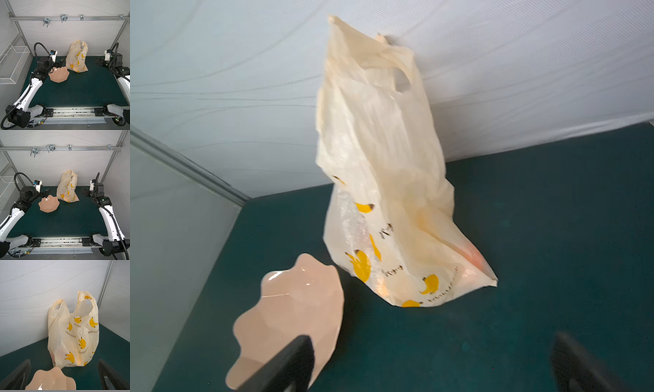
Which way to the plastic bag near [385, 187] from the tool tip, left or right?
left
What's the along-axis gap between the gripper tips and the plastic bag near [385, 187]?
approximately 17.4cm
